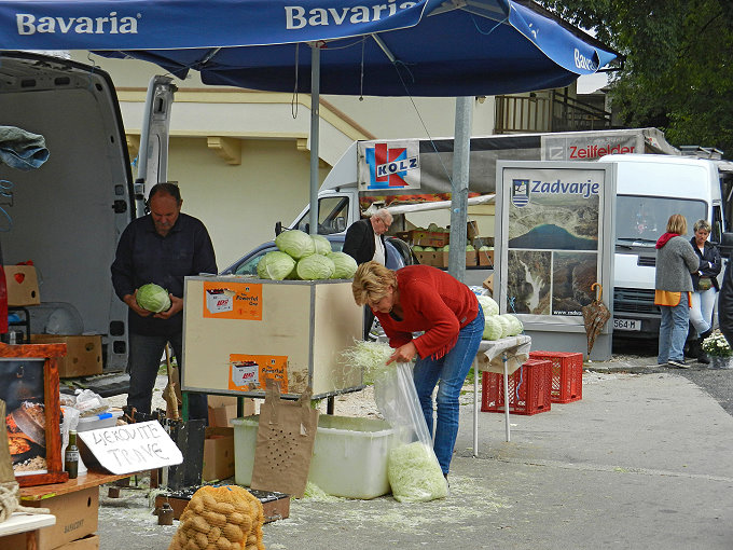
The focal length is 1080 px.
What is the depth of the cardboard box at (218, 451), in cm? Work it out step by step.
Opposite edges: (218, 427), (218, 480)
True span ≈ 34.3 cm
Span in the image = 480 - 427 = 53 px
Depth = focal length · true span / span in the image = 1080 · 34.3 / 53 = 698.9 cm
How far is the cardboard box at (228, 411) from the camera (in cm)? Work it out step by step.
Opposite edges: (208, 410), (256, 413)
True span ≈ 33.8 cm
Span in the image = √((256 - 208)² + (413 - 410)²) = 48 px
Depth = focal length · true span / span in the image = 1080 · 33.8 / 48 = 760.5 cm
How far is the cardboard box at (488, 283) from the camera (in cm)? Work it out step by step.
Opposite edges: (491, 273), (491, 296)
True span ≈ 32.9 cm
Span in the image = 296 - 273 = 23 px
Depth = focal length · true span / span in the image = 1080 · 32.9 / 23 = 1544.9 cm
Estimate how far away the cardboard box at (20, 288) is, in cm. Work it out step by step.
Opposite edges: (22, 264), (22, 306)
True span ≈ 31.5 cm
Span in the image = 306 - 264 = 42 px
Depth = focal length · true span / span in the image = 1080 · 31.5 / 42 = 810.0 cm
